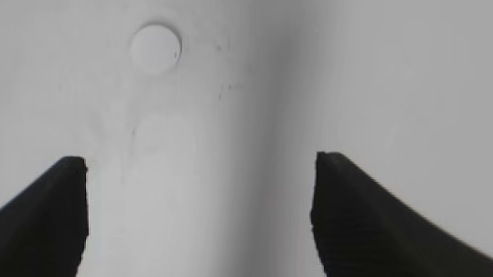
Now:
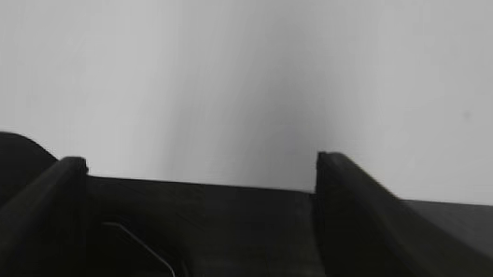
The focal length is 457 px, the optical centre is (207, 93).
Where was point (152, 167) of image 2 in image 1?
out of view
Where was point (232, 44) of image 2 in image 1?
[212, 253]
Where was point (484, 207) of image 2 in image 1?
out of view
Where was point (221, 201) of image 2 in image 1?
out of view
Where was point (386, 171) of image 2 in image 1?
out of view
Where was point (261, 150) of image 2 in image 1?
out of view
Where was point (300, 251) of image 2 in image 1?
out of view
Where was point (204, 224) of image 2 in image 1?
out of view
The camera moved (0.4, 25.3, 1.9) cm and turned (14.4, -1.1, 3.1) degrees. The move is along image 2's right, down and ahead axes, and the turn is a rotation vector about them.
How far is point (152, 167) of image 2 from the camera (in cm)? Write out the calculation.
Match in image 1: out of view, so can't triangulate
Depth by eye ≈ 29.9 cm
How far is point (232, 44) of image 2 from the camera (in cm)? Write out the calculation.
Match in image 1: (212, 253)
Lens distortion: small
Corrected for the turn = (212, 253) rotated by (-14.4, 1.1, -3.1) degrees = (235, 397)
Disparity in y = 397 - 44 = 353 px
Pixels from centre = 397 - 93 = 304 px
Depth = (focal length * move down - pixels from centre * move ahead) / disparity = (457 * 25.3 - 304 * 1.9) / 353 = (11562.1 - 577.6) / 353 = 10984.5 / 353 = 31.1 cm
